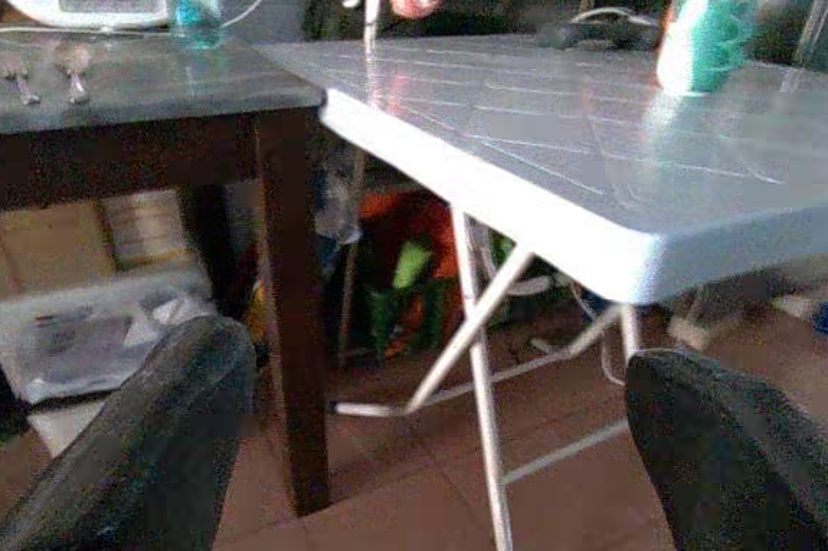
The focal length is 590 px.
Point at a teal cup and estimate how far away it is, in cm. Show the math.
Location: (703, 42)
Endpoints: (663, 35), (745, 58)
Size in the image = √((745 − 663)² + (58 − 35)²) = 85 px
True size ≈ 9.2 cm
Depth = focal length × true size ÷ size in the image = 590 × 9.2 ÷ 85 = 63.9 cm
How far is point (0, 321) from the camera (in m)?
1.03
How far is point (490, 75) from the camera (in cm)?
72.1
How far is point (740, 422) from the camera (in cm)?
7.4
